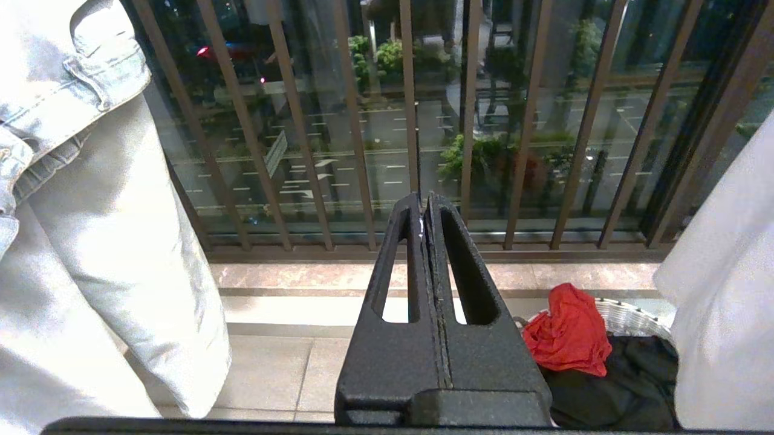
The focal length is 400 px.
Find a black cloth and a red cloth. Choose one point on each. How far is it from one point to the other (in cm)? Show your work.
Black cloth: at (611, 386), depth ≈ 78.3 cm
Red cloth: at (568, 338), depth ≈ 78.6 cm
Gap across the image ≈ 12.8 cm
Depth gap = 78.6 - 78.3 = 0.3 cm
Straight-line distance = √(gap across the image² + depth gap²) = √(12.8² + 0.3²) = 12.8 cm
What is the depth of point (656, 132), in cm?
87.9
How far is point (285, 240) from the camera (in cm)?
113.2
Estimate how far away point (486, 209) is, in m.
1.039
